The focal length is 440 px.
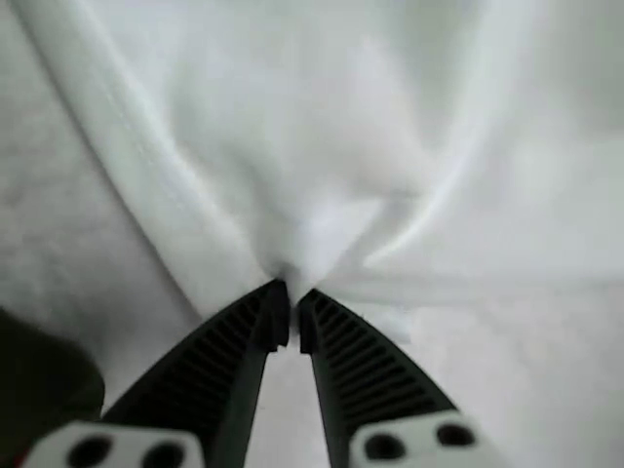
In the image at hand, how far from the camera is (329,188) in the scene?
0.137m

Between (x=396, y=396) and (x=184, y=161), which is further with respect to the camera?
(x=184, y=161)

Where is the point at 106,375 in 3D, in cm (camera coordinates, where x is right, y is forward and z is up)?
(-5.6, 12.9, -4.3)

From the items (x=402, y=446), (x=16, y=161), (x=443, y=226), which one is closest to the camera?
(x=402, y=446)

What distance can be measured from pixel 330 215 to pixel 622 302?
83mm

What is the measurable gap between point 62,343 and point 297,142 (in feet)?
0.285

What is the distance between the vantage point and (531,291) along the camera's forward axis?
123mm

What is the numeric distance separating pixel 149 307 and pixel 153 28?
75 mm

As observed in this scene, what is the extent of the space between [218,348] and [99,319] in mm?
37

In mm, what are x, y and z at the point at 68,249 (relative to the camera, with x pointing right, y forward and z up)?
(-61, 116, -5)

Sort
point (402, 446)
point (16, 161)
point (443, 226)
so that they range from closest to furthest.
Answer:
point (402, 446) → point (16, 161) → point (443, 226)

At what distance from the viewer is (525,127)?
5.34 inches

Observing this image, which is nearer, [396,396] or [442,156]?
[396,396]

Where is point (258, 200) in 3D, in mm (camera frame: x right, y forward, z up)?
(-13, 136, 9)

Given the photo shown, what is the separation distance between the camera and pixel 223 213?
0.136 metres

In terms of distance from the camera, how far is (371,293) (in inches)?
5.78

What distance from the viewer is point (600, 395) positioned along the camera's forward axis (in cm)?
12.7

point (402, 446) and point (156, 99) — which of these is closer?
point (402, 446)

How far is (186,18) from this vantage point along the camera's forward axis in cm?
11.2

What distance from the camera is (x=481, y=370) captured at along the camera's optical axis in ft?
0.419

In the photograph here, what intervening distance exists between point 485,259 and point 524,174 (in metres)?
0.030

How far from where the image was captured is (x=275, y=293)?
135 mm

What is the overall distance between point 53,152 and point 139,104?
2.7 cm
